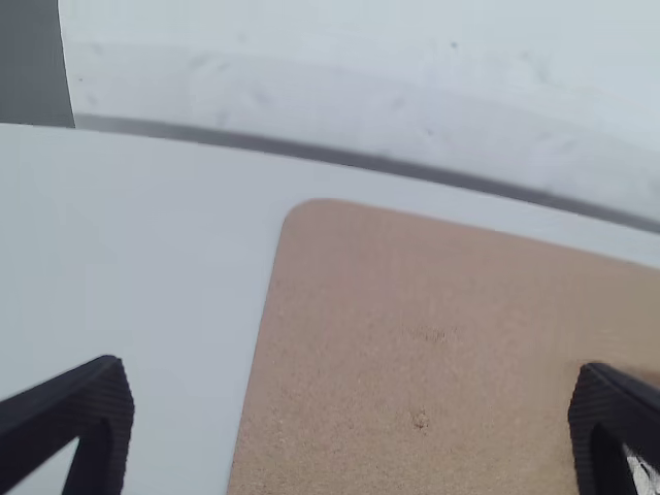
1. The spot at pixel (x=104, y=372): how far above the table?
The spot at pixel (x=104, y=372) is 27.5 centimetres above the table.
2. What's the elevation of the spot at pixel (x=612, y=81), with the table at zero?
Relative to the table, the height of the spot at pixel (x=612, y=81) is 8.7 centimetres.
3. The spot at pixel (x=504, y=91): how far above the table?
Relative to the table, the height of the spot at pixel (x=504, y=91) is 2.3 centimetres.
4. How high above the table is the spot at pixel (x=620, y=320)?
Relative to the table, the height of the spot at pixel (x=620, y=320) is 0.0 centimetres.
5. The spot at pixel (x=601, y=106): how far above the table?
The spot at pixel (x=601, y=106) is 4.8 centimetres above the table.
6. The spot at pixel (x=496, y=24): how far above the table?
The spot at pixel (x=496, y=24) is 10.3 centimetres above the table.
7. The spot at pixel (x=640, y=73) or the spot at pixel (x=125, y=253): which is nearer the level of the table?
The one that's lower is the spot at pixel (x=125, y=253).
